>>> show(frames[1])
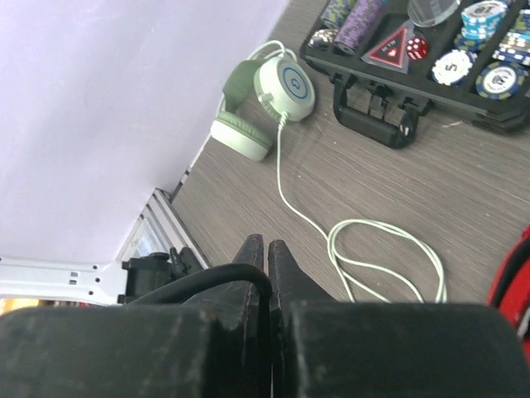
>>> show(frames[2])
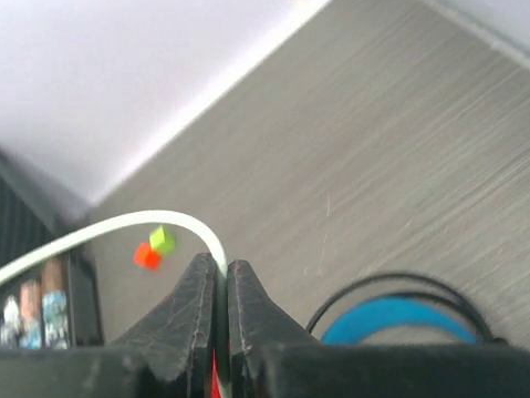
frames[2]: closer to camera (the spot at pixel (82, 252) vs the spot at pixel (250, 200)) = The spot at pixel (250, 200)
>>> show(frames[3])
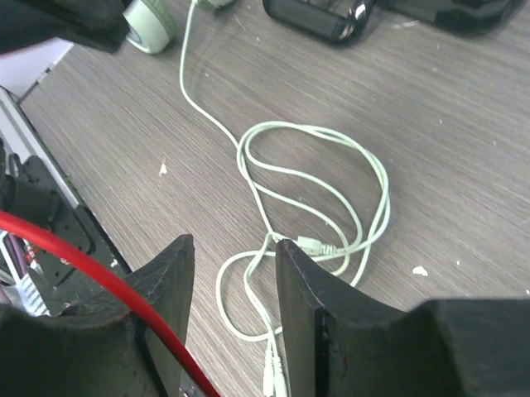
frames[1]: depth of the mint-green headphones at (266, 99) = 19.8 inches
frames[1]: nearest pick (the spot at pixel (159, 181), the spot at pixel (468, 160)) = The spot at pixel (468, 160)
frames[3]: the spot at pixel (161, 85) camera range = 17.8 inches
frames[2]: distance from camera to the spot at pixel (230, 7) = 28.5 inches
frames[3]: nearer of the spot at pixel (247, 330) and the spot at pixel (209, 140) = The spot at pixel (247, 330)
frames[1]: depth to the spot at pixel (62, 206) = 29.3 inches
